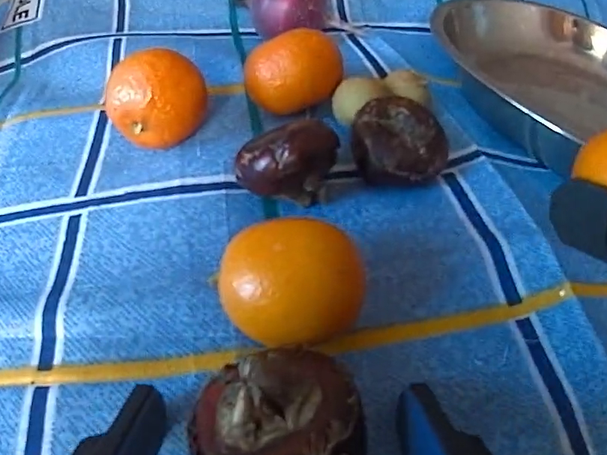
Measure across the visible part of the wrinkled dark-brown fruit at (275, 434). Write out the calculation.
Physical size: about 4.1 cm
Opposite edges: (188, 434), (365, 434)
Size in the image = 365 - 188 = 177 px
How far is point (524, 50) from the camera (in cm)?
27.6
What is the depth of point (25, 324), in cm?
13.9
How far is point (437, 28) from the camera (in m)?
0.22
